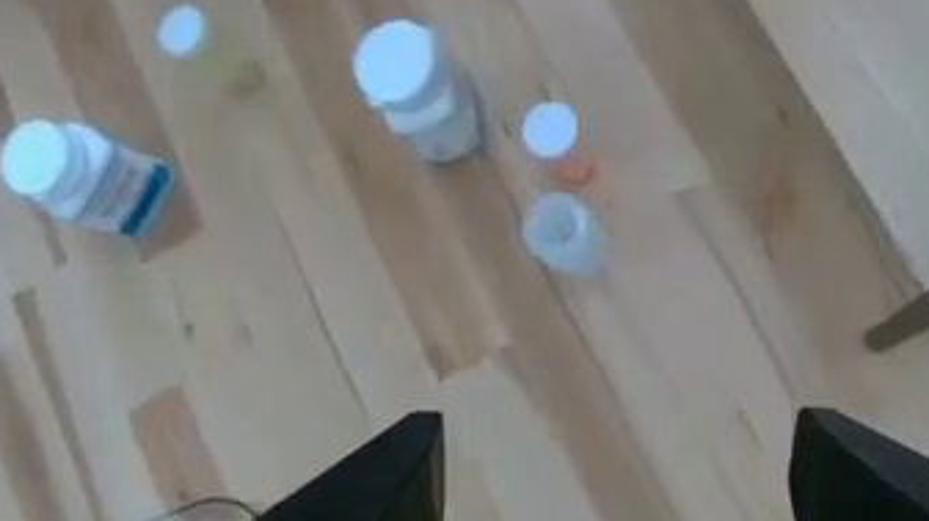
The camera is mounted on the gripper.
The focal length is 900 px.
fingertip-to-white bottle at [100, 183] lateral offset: left by 24.1cm
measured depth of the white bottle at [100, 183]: 47.3cm
